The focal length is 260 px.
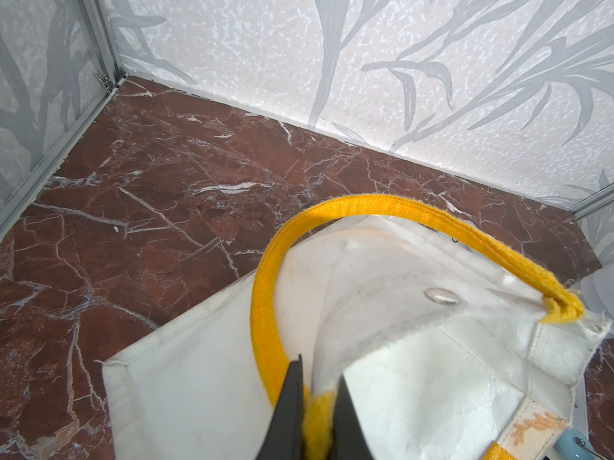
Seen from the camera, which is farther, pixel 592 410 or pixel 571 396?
pixel 592 410

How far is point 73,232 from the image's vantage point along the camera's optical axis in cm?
32.1

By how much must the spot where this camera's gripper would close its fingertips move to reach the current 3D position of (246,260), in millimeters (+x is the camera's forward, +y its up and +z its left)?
(269, 10, 88)

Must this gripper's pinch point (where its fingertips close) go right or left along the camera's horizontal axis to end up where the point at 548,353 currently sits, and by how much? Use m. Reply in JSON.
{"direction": "right", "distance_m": 0.181}

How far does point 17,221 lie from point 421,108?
658 millimetres

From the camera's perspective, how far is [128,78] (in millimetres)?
468

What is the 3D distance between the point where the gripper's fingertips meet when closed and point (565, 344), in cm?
20.2

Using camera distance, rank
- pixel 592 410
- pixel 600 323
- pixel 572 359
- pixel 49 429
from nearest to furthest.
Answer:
pixel 600 323, pixel 572 359, pixel 49 429, pixel 592 410

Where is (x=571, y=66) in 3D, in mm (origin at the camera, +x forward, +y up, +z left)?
(449, 280, -481)

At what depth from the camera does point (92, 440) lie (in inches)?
9.50

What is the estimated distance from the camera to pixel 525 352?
20.8 cm

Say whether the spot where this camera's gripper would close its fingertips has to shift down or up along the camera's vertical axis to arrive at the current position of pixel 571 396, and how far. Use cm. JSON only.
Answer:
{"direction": "down", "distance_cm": 7.3}

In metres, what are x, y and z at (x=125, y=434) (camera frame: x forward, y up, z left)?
(0.241, -0.175, 0.165)

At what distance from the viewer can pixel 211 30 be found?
17.54 inches

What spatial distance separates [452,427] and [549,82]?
1.947ft

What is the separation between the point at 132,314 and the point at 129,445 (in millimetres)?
116

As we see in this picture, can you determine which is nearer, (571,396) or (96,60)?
(571,396)

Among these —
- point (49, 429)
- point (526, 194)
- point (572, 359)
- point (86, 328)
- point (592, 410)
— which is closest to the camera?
point (572, 359)

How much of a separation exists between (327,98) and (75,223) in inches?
17.95

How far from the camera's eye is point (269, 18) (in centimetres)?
42.7

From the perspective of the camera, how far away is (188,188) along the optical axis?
0.395m

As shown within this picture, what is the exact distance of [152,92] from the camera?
1.535 feet

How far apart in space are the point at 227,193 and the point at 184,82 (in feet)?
0.874

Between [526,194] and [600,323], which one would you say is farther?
[526,194]

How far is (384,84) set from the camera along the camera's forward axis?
0.499 metres

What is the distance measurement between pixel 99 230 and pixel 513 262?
16.52 inches

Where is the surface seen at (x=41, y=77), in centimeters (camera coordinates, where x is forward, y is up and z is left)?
(37.9, 20.4, 37.7)
